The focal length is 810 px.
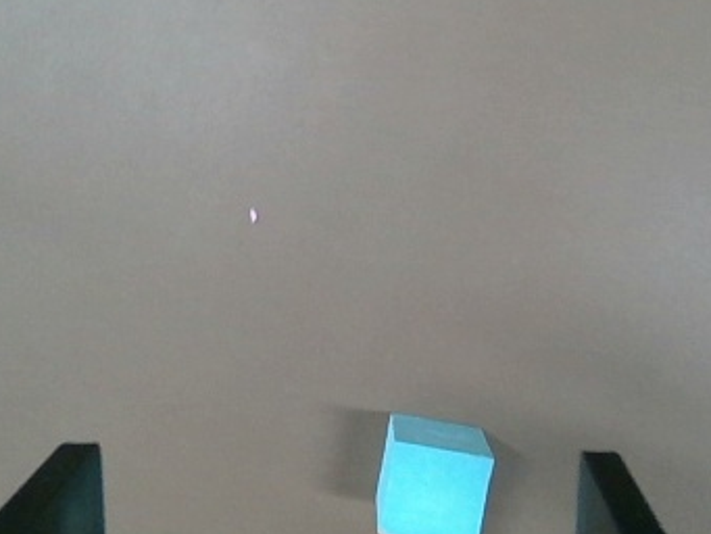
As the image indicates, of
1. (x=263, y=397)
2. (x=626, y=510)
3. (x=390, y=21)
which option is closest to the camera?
(x=626, y=510)

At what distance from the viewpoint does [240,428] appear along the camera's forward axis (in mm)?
557

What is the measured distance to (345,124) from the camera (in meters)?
0.529

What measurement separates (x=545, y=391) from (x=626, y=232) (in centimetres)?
12.0

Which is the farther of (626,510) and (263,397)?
(263,397)

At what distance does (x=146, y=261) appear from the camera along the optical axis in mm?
545

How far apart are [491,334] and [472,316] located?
0.018m

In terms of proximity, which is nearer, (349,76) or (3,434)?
(349,76)

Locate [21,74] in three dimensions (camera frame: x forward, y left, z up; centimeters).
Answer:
(53.1, 22.0, 12.8)

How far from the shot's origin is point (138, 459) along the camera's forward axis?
0.561 meters

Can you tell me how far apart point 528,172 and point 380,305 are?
0.435 feet

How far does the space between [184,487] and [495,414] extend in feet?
0.702

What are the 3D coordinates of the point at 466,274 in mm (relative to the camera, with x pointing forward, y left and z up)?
(540, -74, -4)

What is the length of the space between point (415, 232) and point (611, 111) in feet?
0.503

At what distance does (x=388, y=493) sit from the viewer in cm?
50.0

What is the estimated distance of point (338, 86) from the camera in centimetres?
52.6

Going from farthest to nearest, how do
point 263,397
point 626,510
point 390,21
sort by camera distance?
point 263,397
point 390,21
point 626,510

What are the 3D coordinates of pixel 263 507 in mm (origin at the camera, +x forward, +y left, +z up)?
(563, 61, -160)

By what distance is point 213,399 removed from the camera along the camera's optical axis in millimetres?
555

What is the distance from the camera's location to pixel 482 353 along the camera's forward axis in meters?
0.546

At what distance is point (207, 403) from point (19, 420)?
126mm

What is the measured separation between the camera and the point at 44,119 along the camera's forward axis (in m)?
0.535
